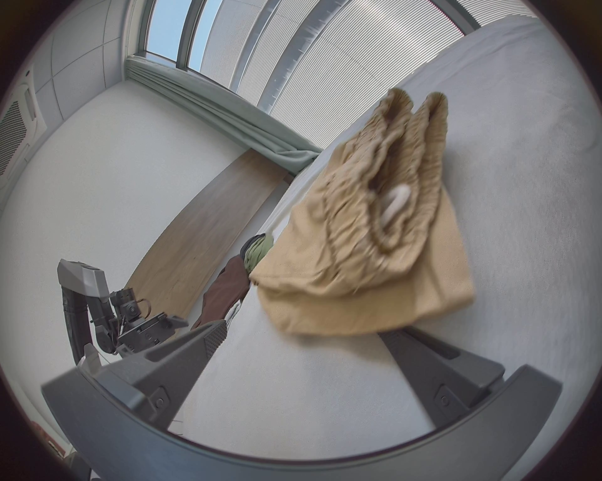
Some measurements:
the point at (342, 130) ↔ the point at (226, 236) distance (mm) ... 1019
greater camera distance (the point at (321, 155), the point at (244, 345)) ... point at (321, 155)
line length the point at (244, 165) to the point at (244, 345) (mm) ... 1230
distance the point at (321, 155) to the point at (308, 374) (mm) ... 1031
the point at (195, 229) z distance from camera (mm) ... 862
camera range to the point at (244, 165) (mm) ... 1132
